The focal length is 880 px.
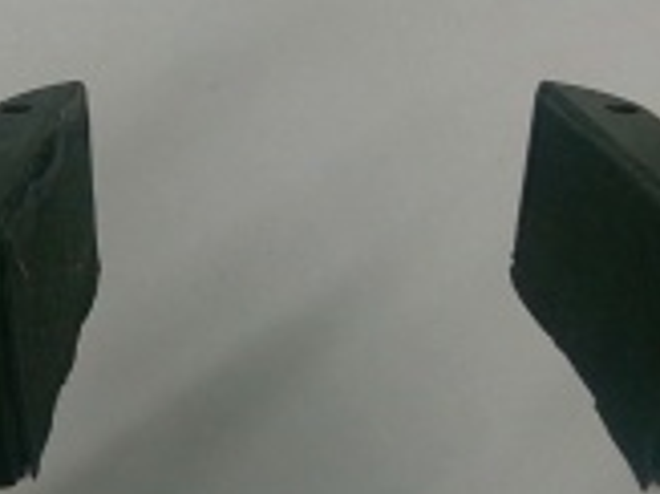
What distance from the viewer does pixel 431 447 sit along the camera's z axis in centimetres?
15.2

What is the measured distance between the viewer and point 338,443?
0.491ft

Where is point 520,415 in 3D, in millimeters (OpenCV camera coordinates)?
(32, 29, 156)

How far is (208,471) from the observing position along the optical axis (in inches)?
5.69

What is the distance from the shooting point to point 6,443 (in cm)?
8.1

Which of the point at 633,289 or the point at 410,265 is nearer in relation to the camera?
the point at 633,289

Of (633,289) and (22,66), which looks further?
(22,66)

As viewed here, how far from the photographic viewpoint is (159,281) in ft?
0.507

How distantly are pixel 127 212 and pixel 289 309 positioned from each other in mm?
34

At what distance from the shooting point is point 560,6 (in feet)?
0.613

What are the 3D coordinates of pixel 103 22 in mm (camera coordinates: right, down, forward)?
(-46, -45, 171)

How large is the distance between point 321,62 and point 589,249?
3.58 inches

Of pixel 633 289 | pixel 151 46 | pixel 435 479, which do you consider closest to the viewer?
pixel 633 289

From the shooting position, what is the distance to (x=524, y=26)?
0.603ft

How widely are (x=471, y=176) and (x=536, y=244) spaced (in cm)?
6.5

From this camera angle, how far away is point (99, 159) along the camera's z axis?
16.1 centimetres

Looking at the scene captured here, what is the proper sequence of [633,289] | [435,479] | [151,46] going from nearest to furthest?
[633,289] → [435,479] → [151,46]

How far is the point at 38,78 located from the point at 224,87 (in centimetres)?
3.6

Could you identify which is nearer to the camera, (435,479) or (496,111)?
(435,479)

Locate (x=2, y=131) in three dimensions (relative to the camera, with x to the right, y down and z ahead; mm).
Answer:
(-36, -13, 93)

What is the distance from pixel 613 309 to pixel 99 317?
9.0cm

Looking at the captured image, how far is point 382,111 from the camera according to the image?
173 mm
